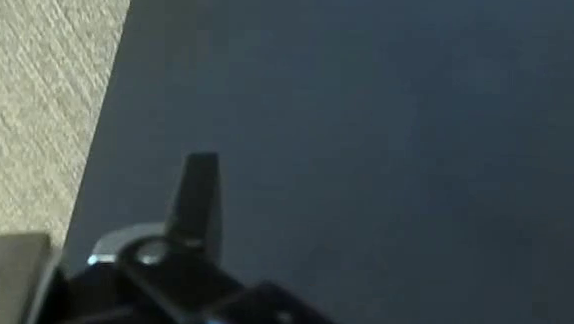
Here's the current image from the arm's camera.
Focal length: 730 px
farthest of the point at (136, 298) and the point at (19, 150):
point at (19, 150)
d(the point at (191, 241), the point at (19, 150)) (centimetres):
94.2
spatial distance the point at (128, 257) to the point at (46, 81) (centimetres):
87.6
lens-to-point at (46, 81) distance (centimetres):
93.5
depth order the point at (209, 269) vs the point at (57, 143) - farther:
point at (57, 143)
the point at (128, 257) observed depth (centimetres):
11.5
